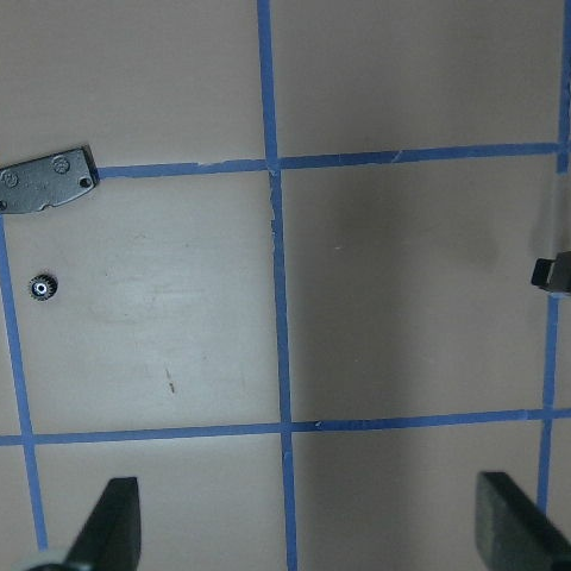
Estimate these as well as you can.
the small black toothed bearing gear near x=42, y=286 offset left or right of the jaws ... left by 20.5 cm
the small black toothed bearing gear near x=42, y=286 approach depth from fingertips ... 32.1 cm
